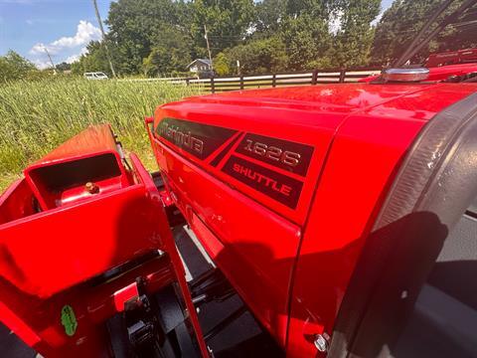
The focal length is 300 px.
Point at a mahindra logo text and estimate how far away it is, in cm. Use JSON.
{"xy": [181, 137], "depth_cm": 95.6}
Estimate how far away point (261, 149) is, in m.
0.584
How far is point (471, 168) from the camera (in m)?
0.385
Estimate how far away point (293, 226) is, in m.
0.524
